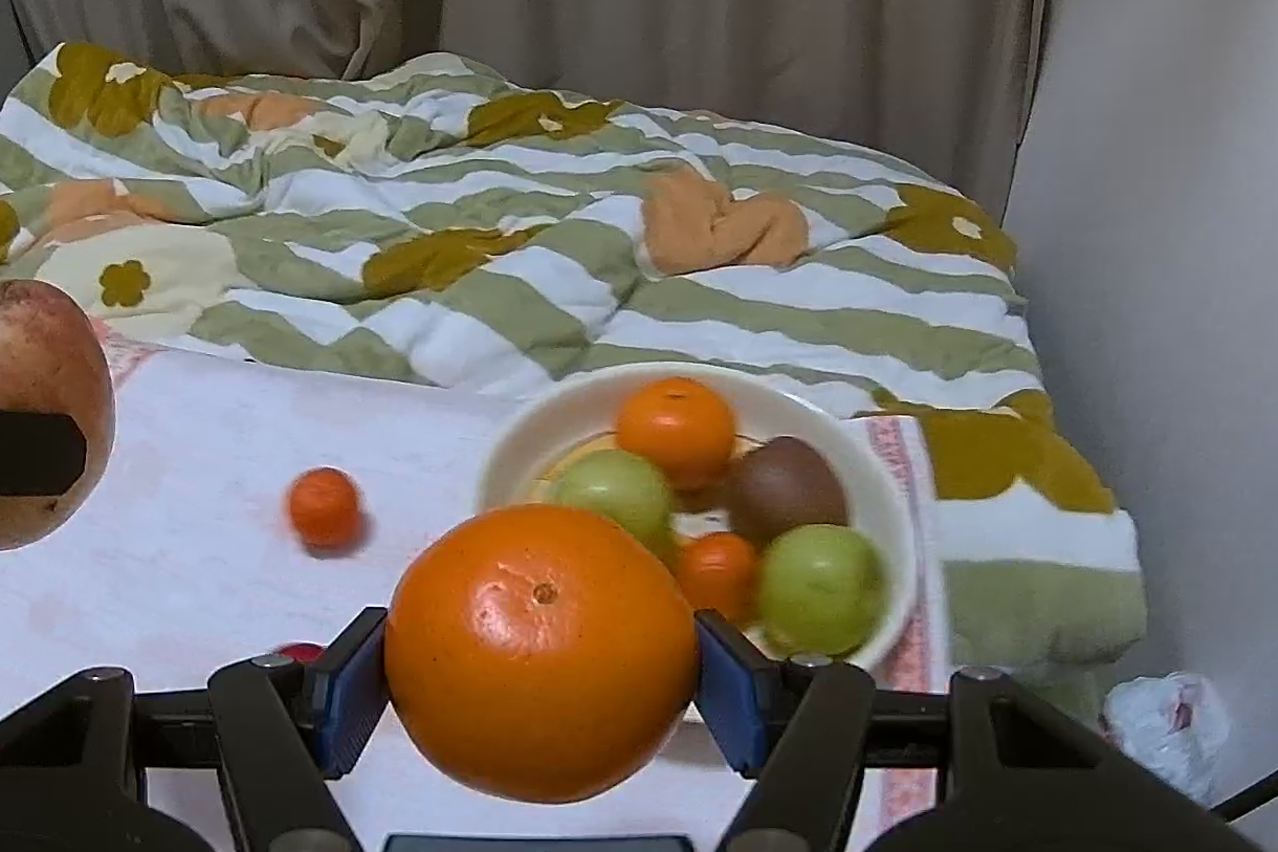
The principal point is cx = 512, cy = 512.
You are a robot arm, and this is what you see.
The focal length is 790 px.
Operator: Locate the kiwi in 3D relative to the camera. Output x, y, z in metres, where the axes are x right, y down, z forward.
Robot: [0.107, 0.022, 0.336]
